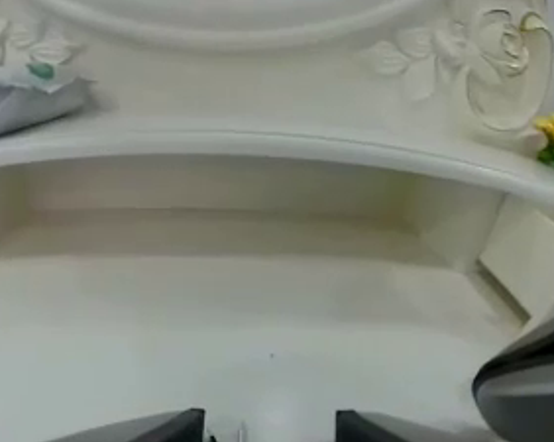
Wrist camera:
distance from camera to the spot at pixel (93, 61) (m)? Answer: approximately 0.211 metres
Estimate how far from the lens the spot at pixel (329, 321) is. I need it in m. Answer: approximately 0.161 metres
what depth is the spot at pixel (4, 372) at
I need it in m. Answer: approximately 0.101 metres
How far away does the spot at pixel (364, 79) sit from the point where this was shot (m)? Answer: approximately 0.246 metres
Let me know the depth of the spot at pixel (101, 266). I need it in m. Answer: approximately 0.182 metres
